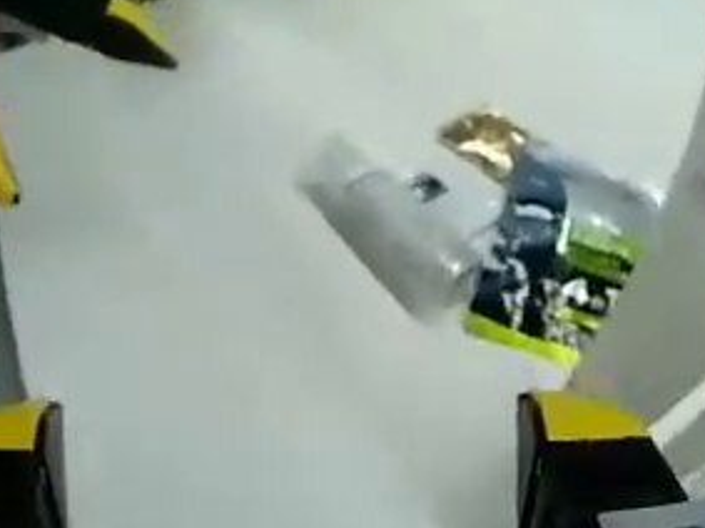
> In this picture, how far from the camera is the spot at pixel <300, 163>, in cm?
The depth is 33.9 centimetres.
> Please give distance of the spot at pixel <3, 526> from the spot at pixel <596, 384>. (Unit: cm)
They're about 19.2 centimetres apart.
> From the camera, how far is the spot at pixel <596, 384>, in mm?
Roughly 187 millimetres from the viewpoint.
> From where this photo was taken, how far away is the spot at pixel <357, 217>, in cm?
It's 28.8 centimetres away.
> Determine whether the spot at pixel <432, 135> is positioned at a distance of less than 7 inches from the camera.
no
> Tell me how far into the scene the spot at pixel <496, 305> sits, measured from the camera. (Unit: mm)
Around 270 millimetres.
